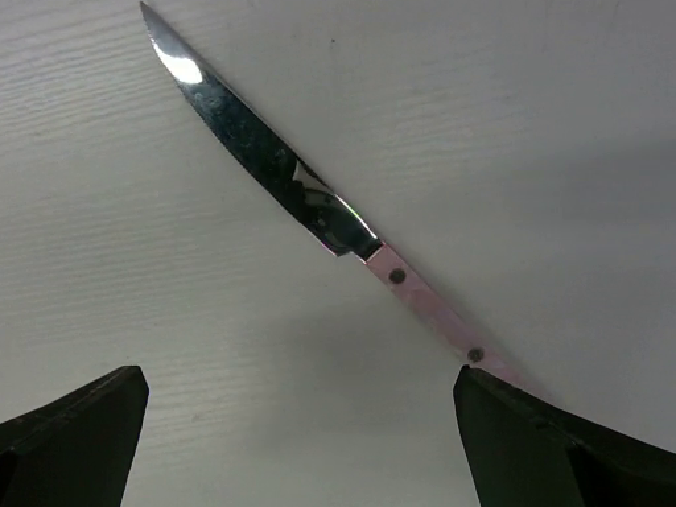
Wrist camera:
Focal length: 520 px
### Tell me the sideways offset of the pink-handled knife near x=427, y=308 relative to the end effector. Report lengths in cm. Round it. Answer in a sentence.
The left/right gap between the gripper fingers and the pink-handled knife near x=427, y=308 measures 5 centimeters right.

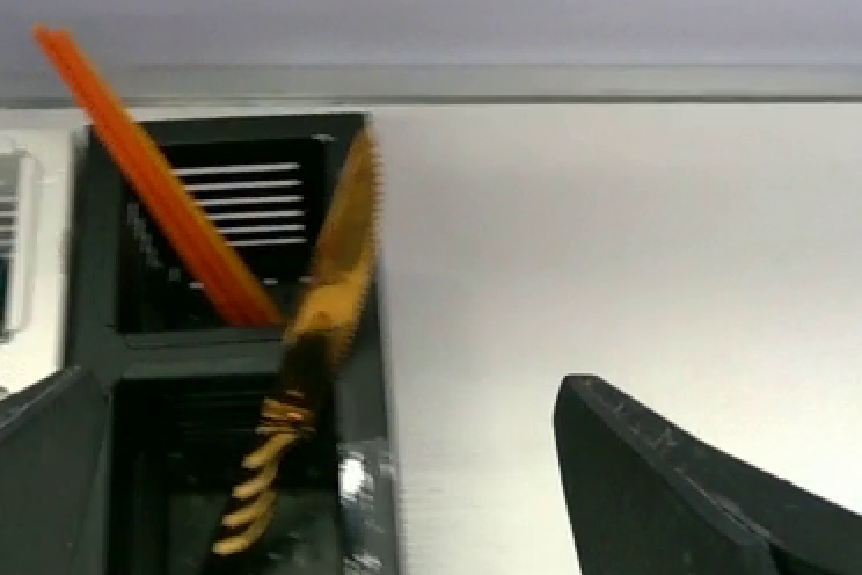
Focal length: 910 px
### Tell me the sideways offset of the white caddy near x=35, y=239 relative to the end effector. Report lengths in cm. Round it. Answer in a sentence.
The left/right gap between the gripper fingers and the white caddy near x=35, y=239 measures 11 centimeters left.

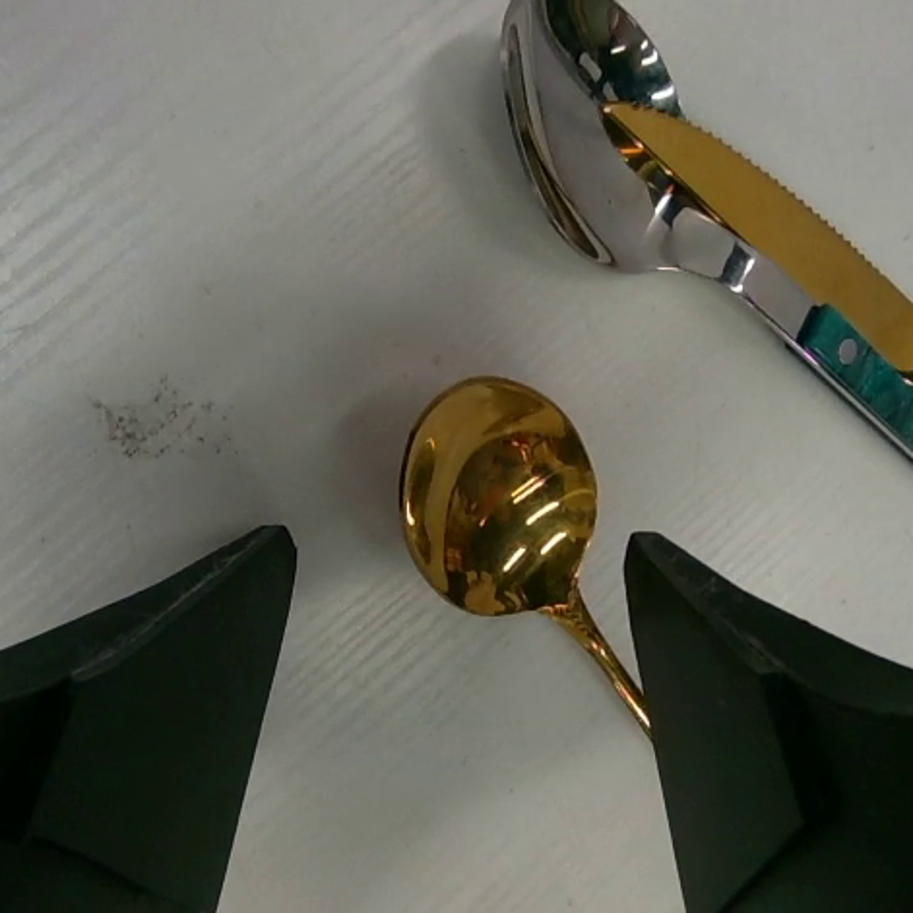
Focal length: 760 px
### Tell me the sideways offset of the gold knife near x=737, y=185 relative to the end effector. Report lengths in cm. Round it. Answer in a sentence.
The left/right gap between the gripper fingers and the gold knife near x=737, y=185 measures 6 centimeters right.

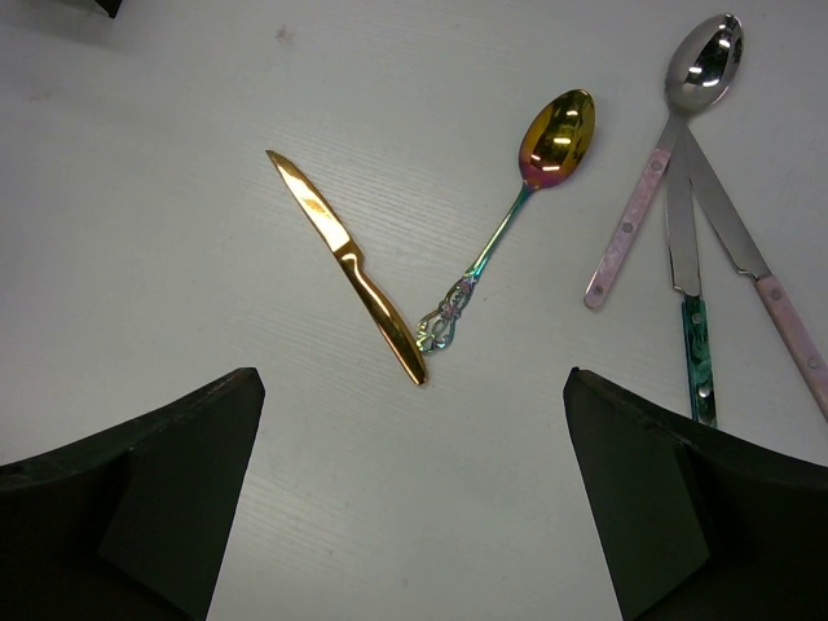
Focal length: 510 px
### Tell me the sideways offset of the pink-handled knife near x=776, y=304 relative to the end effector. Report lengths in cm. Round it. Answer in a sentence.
The left/right gap between the gripper fingers and the pink-handled knife near x=776, y=304 measures 23 centimeters right.

